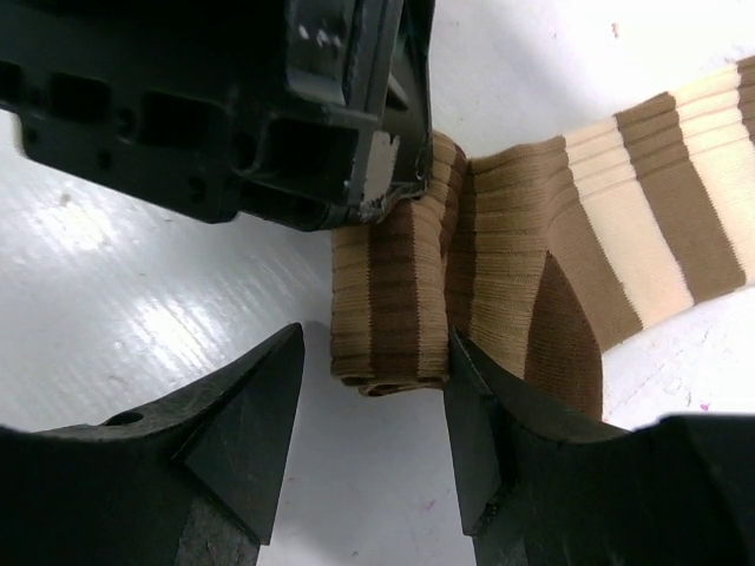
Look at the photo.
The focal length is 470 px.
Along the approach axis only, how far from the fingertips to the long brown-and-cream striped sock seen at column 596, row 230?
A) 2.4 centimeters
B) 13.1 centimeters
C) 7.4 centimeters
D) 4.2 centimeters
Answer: D
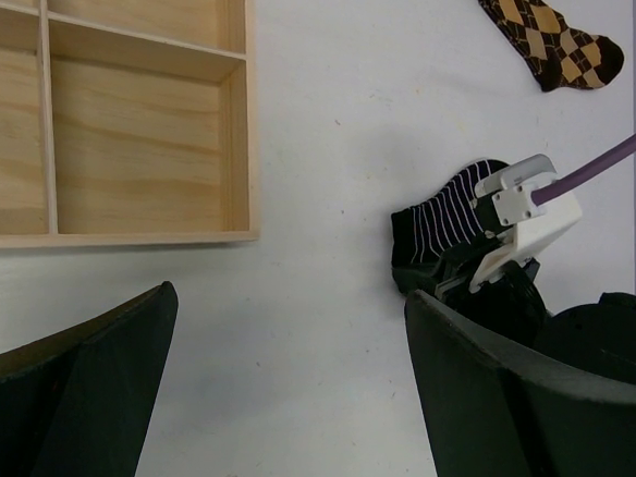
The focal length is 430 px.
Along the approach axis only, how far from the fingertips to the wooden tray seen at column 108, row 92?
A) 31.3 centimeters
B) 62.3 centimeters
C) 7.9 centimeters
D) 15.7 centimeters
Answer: D
